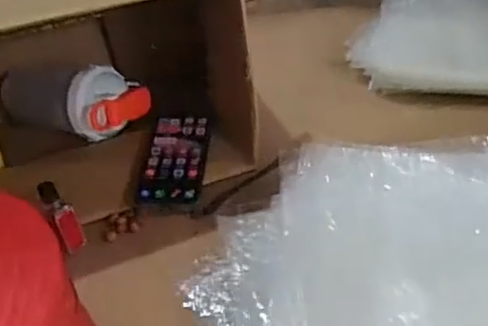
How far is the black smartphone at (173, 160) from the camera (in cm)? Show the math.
Edges: (171, 116), (171, 205)
Physical size parallel to the image plane ≈ 10.5 cm
Size in pixels = 205 - 116 = 89 px
Focal length ≈ 600 px
Depth = focal length · physical size / size in pixels = 600 · 10.5 / 89 = 70.8 cm
